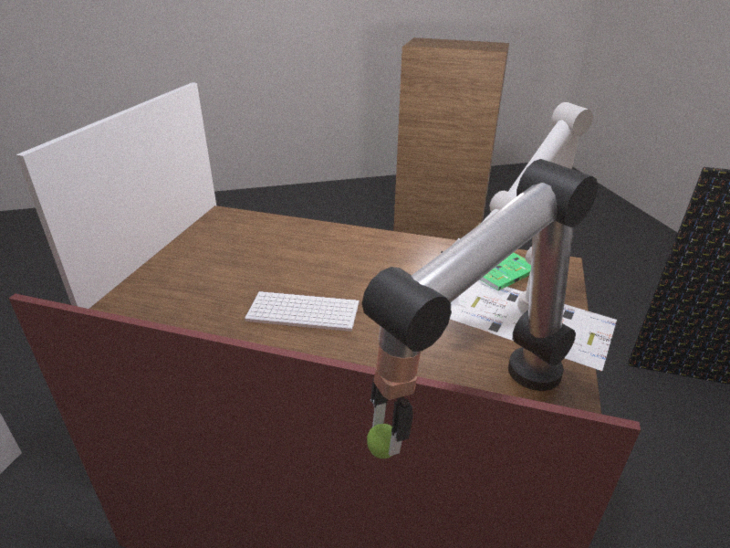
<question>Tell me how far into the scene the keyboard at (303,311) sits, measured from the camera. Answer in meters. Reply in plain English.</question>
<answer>Relative to the camera, the keyboard at (303,311) sits at a depth of 1.46m.</answer>
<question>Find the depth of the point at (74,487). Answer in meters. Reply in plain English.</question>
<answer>The point at (74,487) lies at roughly 2.03m from the camera.</answer>
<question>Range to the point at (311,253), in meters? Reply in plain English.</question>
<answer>The depth of the point at (311,253) is 1.76m.</answer>
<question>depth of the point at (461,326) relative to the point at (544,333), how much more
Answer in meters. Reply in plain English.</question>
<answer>From the camera, the point at (461,326) is more distant than the point at (544,333) by 0.27m.</answer>
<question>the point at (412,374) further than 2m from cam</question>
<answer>no</answer>
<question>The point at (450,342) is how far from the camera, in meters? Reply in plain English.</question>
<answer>From the lens, the point at (450,342) is about 1.38m away.</answer>
